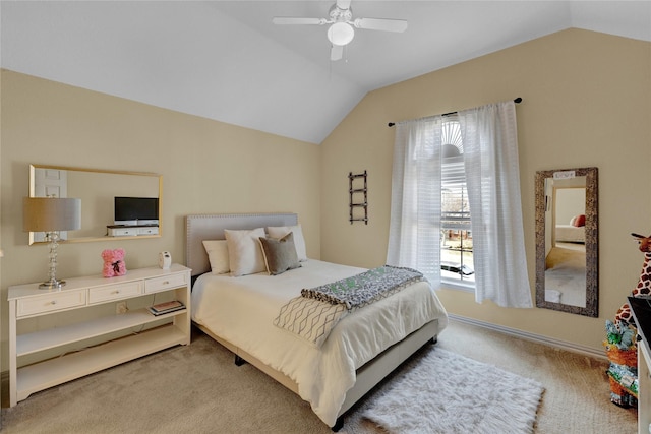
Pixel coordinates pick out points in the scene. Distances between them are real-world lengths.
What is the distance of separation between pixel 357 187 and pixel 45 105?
3397mm

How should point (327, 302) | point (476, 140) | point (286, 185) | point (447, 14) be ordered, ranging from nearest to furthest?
point (327, 302)
point (447, 14)
point (476, 140)
point (286, 185)

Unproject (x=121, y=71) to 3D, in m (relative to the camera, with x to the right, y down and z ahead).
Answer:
(-1.81, -1.29, 2.53)

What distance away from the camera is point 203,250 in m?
3.22

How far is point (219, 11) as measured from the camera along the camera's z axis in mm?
2408

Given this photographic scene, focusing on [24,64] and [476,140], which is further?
[476,140]

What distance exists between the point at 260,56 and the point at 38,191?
2293mm

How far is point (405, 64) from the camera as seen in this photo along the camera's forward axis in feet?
10.9

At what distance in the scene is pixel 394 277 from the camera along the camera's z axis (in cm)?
256

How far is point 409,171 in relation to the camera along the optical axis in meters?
3.59

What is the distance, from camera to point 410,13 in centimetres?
243

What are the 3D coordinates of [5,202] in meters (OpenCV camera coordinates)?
(-2.44, -0.11, 2.17)

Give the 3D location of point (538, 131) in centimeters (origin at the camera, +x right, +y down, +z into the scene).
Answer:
(210, -84, 282)

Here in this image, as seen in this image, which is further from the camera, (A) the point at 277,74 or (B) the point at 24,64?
(A) the point at 277,74

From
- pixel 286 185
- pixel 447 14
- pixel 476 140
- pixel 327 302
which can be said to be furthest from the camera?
pixel 286 185

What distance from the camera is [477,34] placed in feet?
8.95

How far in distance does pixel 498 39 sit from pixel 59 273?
15.0ft

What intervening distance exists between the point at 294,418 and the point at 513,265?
2484mm

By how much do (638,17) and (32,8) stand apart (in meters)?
4.28

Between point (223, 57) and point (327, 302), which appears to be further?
point (223, 57)

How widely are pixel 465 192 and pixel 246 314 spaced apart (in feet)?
9.04

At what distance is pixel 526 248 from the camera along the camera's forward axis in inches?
114

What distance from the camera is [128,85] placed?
264 cm
